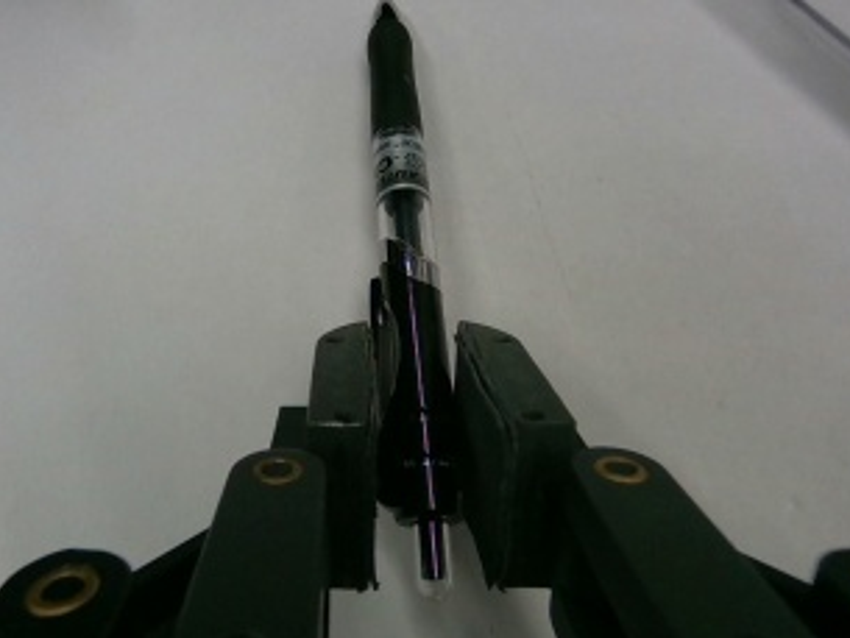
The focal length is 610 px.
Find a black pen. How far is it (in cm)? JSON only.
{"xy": [416, 477], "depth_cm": 8.8}
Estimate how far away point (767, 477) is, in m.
0.112
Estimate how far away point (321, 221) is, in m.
0.142
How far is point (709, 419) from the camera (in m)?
0.117
